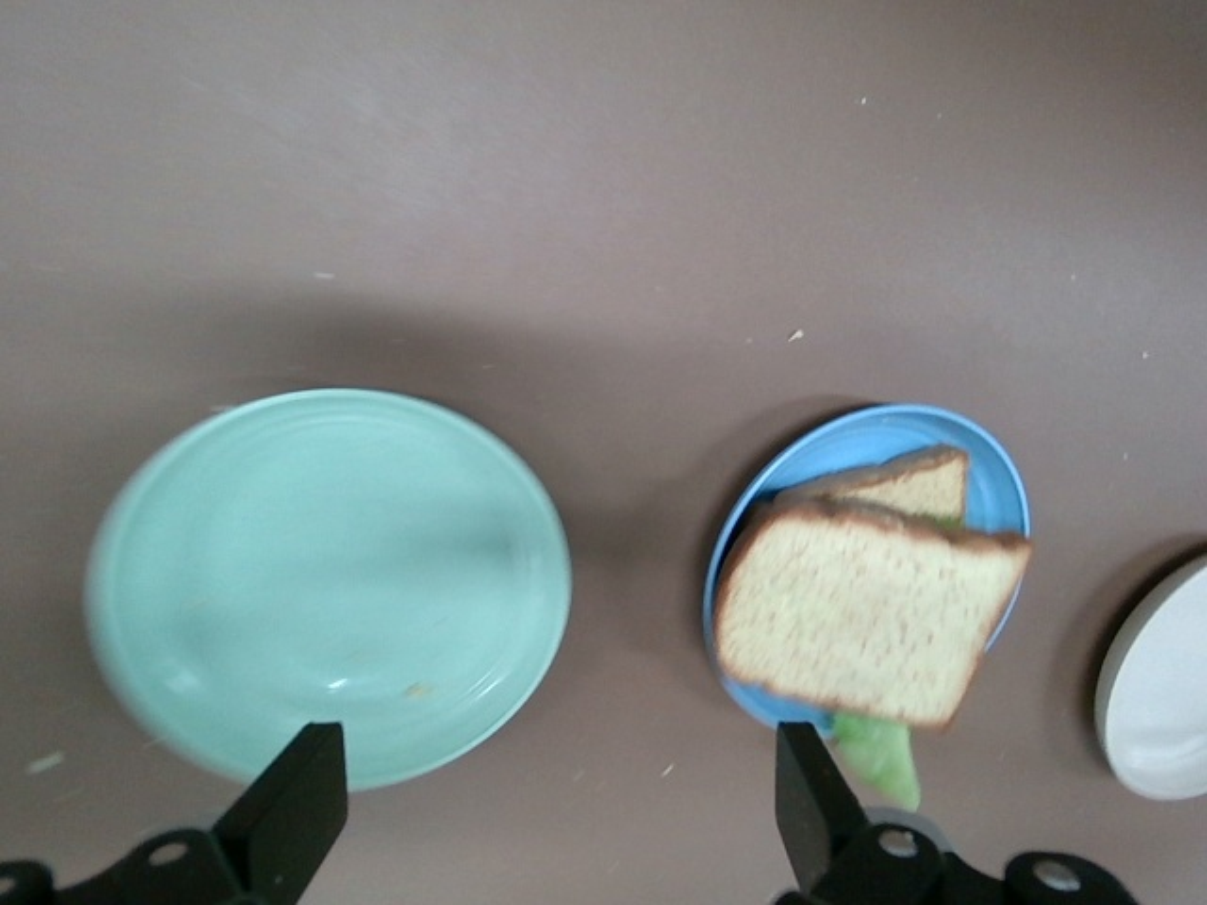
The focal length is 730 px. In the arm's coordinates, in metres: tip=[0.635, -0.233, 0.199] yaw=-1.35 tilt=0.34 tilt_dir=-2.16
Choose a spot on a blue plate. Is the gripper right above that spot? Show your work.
Blue plate: pixel (874, 434)
Spot straight below the gripper: (489, 468)
Error right in the picture ≈ 0.206 m
Error up in the picture ≈ -0.005 m (measured parallel to the ground, though from here the point appears above the landing spot)
Picture right, in the arm's axes = (cos(yaw), sin(yaw)) = (cos(-1.35), sin(-1.35)) = (0.219, -0.976)
Picture up, in the arm's axes = (-sin(yaw), cos(yaw)) = (0.976, 0.219)
Move = error right · picture right + error up · picture up = 0.206 · (0.219, -0.976) + (-0.005) · (0.976, 0.219) = (0.040, -0.202) m
Target = tip + move = (0.635, -0.233) + (0.040, -0.202) = (0.675, -0.435) m
Distance to move = √(0.040² + (-0.202)²) = 0.206 m
Lined up (within 0.02 m)? 0.206 ≥ 0.02, so no
